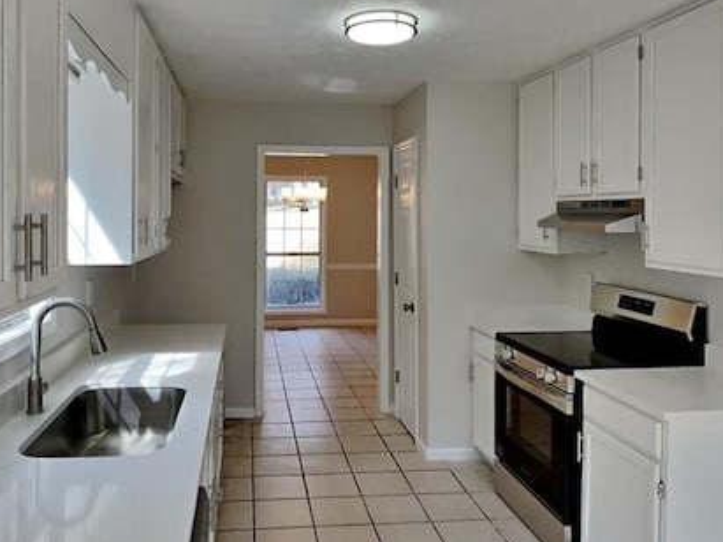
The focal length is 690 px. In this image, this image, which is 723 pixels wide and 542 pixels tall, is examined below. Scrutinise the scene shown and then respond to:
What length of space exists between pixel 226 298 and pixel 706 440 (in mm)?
3398

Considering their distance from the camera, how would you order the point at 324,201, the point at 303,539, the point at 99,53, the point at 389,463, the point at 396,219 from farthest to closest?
the point at 324,201, the point at 396,219, the point at 389,463, the point at 303,539, the point at 99,53

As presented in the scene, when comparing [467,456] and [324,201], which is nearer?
[467,456]

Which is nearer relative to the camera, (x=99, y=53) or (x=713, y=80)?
(x=99, y=53)

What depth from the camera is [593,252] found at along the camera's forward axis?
13.2 ft

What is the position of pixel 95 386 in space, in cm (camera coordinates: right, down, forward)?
(-101, 44, 257)

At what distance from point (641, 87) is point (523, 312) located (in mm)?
1728

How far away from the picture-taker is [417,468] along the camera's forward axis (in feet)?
14.0

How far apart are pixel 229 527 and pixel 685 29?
298 centimetres

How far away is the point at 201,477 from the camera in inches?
73.2

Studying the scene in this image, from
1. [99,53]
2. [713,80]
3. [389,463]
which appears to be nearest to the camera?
[99,53]

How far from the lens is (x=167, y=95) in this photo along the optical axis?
3.64 m

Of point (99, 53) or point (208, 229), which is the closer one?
point (99, 53)

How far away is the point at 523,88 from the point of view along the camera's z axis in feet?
14.0

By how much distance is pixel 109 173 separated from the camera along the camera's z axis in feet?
8.49

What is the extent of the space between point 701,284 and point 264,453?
270 cm

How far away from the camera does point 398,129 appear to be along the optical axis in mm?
5045

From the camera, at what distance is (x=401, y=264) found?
506cm

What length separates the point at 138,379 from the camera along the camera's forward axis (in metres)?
2.71

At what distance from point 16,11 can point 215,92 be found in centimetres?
347

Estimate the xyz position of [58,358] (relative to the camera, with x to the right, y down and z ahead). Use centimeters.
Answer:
(-123, 35, 273)

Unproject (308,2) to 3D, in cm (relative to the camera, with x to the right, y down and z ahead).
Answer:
(-21, -107, 273)

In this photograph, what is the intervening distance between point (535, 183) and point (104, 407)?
2745mm
